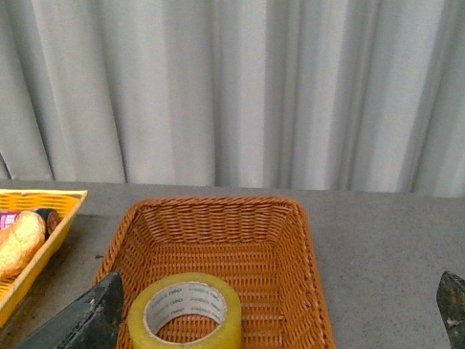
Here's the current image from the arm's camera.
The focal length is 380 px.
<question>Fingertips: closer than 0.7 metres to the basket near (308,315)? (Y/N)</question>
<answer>Y.</answer>
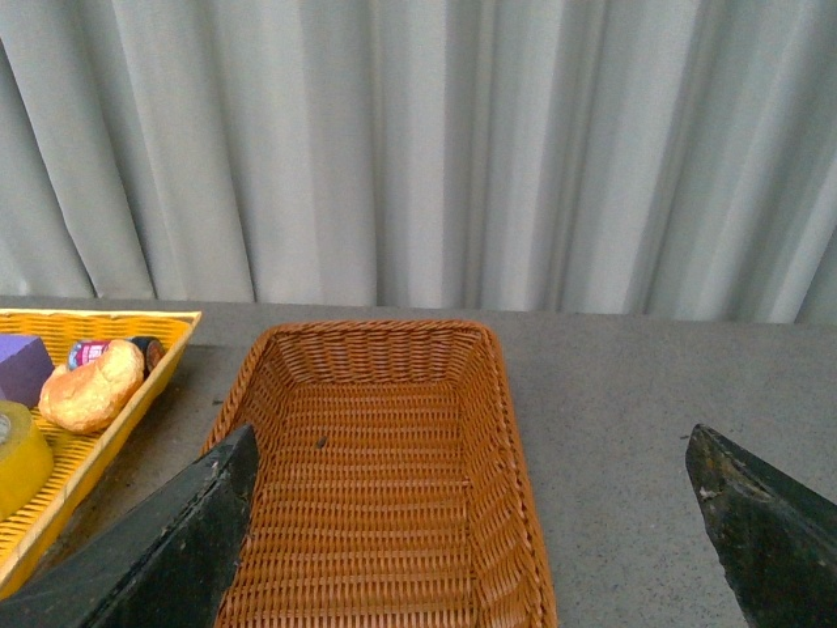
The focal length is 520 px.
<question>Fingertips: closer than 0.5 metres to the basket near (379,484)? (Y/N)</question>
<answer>Y.</answer>
